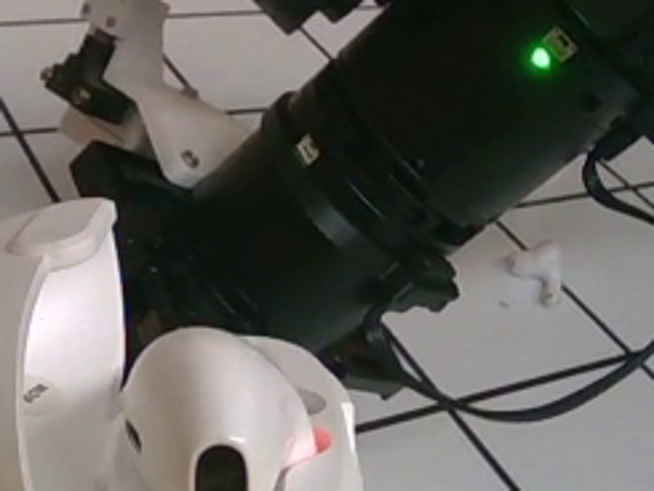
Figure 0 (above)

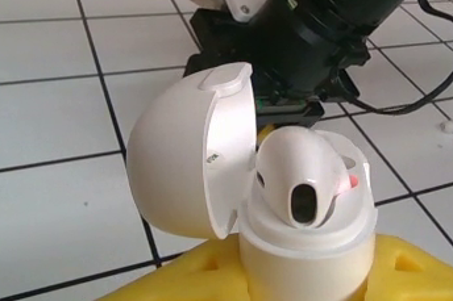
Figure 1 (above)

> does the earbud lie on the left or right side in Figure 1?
right
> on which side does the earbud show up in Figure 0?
left
